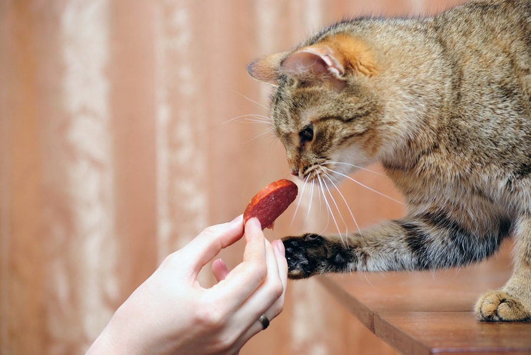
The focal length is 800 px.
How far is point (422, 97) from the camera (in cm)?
50.7
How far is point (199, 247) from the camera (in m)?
0.438
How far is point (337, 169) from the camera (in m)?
0.536
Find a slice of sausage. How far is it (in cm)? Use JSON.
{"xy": [271, 202], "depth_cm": 48.5}
